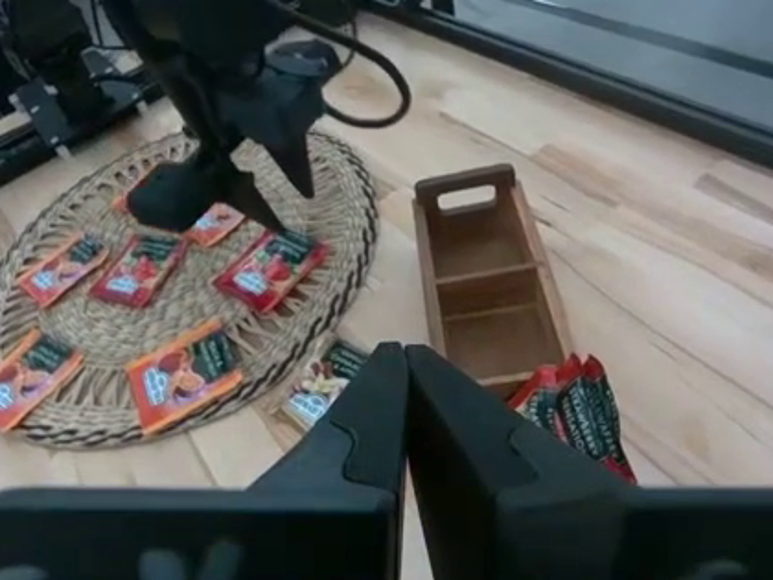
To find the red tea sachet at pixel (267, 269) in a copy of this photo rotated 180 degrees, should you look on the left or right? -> right
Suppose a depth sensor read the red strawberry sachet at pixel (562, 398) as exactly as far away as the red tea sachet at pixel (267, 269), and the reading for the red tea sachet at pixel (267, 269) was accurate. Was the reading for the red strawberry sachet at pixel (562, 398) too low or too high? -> too high
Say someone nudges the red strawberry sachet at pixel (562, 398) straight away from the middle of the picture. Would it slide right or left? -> right
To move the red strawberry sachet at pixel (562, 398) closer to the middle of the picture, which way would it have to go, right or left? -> left
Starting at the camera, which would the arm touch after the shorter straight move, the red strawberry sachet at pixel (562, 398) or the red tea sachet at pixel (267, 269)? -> the red strawberry sachet
